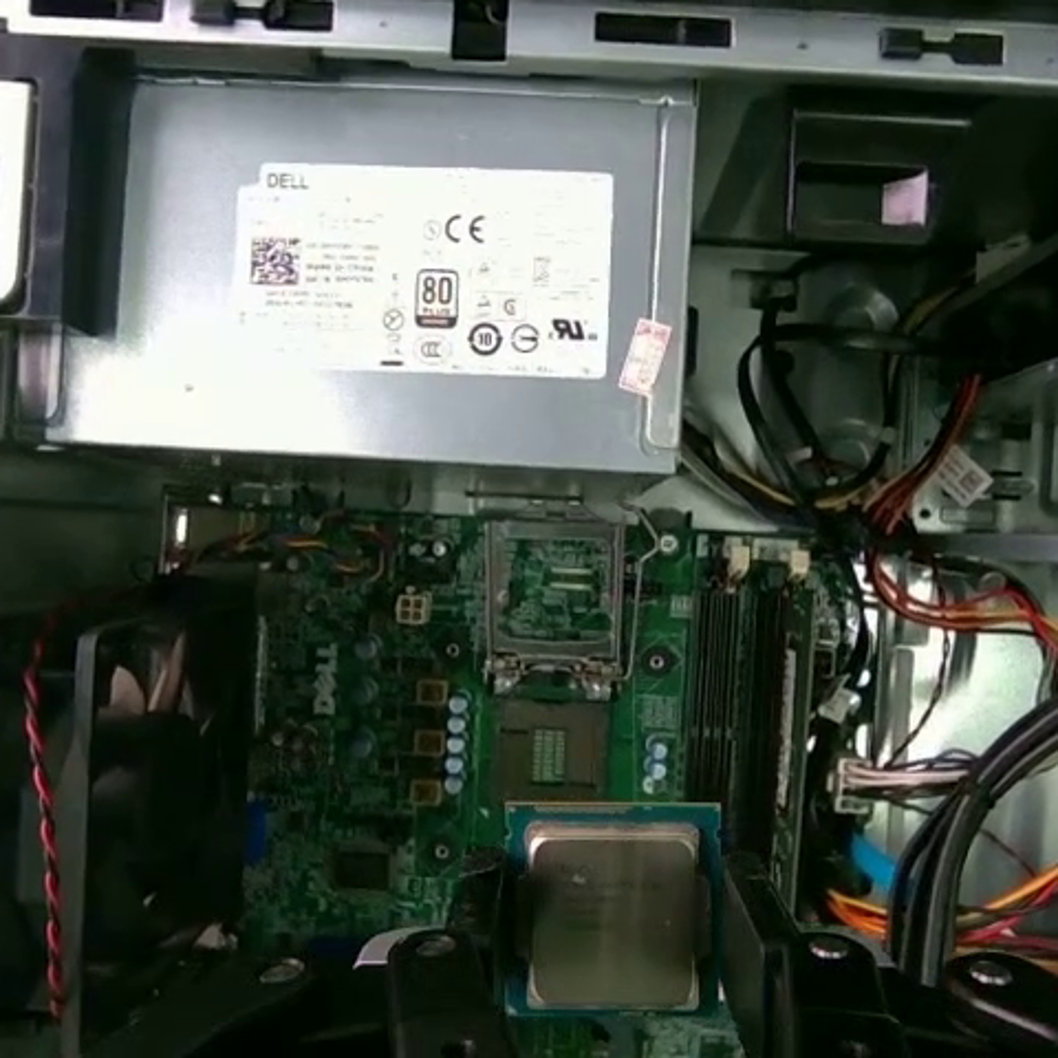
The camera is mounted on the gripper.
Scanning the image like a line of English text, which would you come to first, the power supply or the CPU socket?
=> the power supply
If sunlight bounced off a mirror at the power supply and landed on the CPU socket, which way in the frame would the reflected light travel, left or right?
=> right
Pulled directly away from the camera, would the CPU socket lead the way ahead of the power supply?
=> yes
